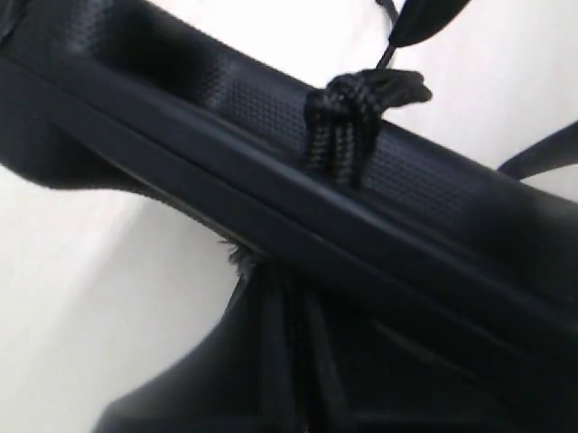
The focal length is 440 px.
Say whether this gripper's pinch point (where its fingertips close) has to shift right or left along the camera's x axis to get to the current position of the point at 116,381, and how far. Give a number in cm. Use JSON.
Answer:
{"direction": "left", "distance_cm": 10.2}

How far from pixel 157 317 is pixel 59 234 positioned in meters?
0.09

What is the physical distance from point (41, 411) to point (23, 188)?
0.15 metres

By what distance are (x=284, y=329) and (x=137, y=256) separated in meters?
0.24

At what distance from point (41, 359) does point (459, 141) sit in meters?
0.31

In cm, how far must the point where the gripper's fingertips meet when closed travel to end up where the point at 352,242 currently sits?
4.3

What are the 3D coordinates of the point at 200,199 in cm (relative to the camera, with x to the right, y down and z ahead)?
(-1.8, 0.1, 9.3)

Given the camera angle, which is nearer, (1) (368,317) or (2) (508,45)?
(1) (368,317)

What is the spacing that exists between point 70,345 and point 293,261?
243mm

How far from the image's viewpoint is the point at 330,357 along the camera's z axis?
7.0cm

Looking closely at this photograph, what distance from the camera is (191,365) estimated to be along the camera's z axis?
0.225 feet

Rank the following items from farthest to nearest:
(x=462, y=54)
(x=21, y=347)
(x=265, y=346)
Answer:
(x=462, y=54), (x=21, y=347), (x=265, y=346)

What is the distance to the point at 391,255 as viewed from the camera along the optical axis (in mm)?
83

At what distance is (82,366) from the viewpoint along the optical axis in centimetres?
27.0

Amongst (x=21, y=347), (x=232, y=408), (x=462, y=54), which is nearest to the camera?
(x=232, y=408)

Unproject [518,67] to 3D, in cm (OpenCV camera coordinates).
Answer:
(17.7, -9.9, 34.4)

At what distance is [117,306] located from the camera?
0.933 ft

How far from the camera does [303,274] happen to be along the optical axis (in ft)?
0.30

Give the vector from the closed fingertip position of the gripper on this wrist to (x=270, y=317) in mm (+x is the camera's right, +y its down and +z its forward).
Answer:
(-5, -9, -34)

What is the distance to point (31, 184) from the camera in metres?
0.33

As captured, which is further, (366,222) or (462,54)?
(462,54)

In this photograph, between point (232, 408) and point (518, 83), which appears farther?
point (518, 83)

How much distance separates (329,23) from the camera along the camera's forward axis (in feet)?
1.23

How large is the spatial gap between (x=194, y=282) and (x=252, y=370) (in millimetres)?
230

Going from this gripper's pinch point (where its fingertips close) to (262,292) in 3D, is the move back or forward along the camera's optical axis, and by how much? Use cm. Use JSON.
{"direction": "back", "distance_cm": 2.4}

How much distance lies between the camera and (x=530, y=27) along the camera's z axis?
36.1 centimetres

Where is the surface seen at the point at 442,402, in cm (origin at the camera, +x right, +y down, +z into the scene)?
(1.9, 2.5, 5.5)
